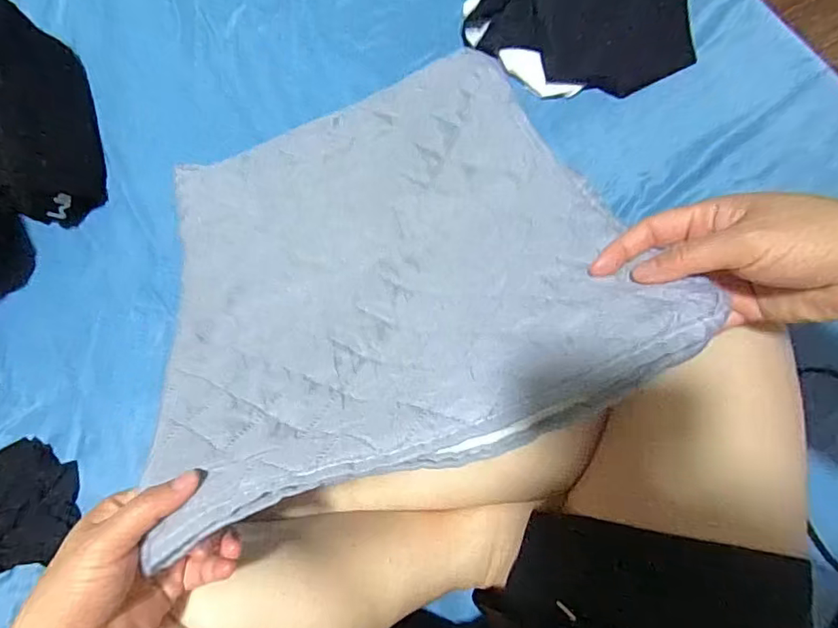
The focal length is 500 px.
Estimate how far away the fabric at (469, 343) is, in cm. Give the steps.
Opposite edges: (140, 556), (728, 305)
True size ≈ 52.4 cm
Size in pixels = √((728 − 140)² + (556 − 305)²) = 639 px
Depth = focal length × true size / size in pixels = 500 × 52.4 / 639 = 41.0 cm
